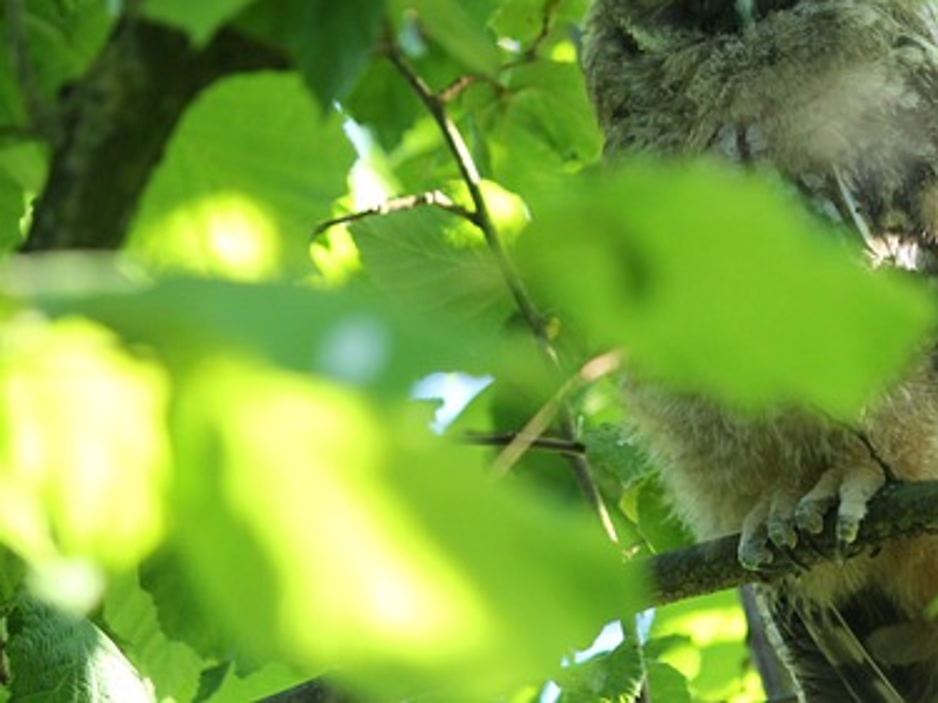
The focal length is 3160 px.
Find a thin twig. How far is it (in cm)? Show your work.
Location: (504, 268)
Opposite edges: (398, 48), (614, 539)
Span in the image = √((614 - 398)² + (539 - 48)²) = 536 px
Actual span ≈ 14.0 cm
Distance = focal length · actual span / span in the image = 3160 · 14.0 / 536 = 82.5 cm
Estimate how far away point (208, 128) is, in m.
0.629
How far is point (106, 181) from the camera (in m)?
0.566
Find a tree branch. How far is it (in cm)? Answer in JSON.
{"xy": [874, 531], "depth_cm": 87.4}
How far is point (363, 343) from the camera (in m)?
0.478
